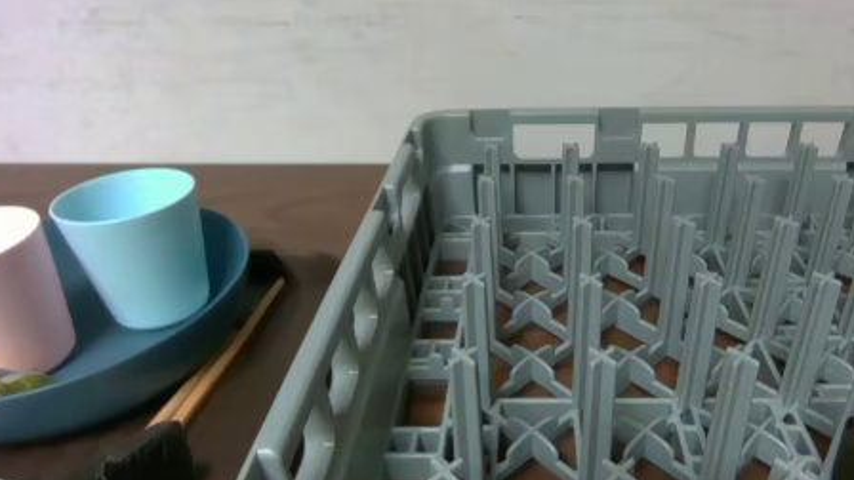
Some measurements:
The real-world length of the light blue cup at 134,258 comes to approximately 9.8 centimetres.
